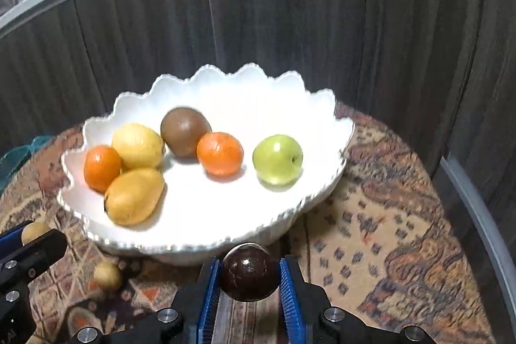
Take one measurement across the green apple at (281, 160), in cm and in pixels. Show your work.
Real span ≈ 4.6 cm
Endpoints: (254, 168), (302, 155)
Span in pixels = sqrt((302 - 254)^2 + (168 - 155)^2) = 50 px
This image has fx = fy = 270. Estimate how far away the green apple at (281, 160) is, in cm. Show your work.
Distance = focal length * real span / span in pixels = 270 * 4.6 / 50 = 24.8 cm
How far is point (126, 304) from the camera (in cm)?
19.3
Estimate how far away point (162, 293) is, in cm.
20.0
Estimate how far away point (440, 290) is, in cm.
17.0
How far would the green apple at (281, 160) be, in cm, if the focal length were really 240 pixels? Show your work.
Distance = focal length * real span / span in pixels = 240 * 4.6 / 50 = 22.1 cm
